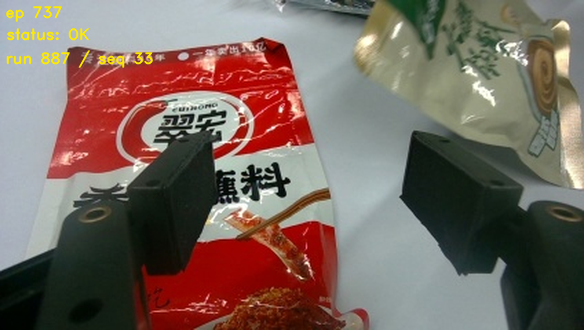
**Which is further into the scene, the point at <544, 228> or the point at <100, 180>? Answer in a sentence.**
Seen from the camera, of the point at <544, 228> and the point at <100, 180> the further one is the point at <100, 180>.

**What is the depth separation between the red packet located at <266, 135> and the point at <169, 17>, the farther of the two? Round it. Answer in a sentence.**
Subtracting the depth of the red packet located at <266, 135> from that of the point at <169, 17> gives 9 centimeters.

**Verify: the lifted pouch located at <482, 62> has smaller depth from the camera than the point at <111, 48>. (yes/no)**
yes

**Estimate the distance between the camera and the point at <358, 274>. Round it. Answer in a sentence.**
The camera's distance to the point at <358, 274> comes out to 15 centimeters.

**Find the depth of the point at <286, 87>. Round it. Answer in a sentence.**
The point at <286, 87> lies at roughly 22 centimeters from the camera.

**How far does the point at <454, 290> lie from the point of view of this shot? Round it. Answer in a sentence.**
In camera coordinates, the point at <454, 290> has a depth of 14 centimeters.

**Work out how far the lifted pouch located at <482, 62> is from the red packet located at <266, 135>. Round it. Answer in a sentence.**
Taking depth into account, the lifted pouch located at <482, 62> and the red packet located at <266, 135> are 13 centimeters apart.

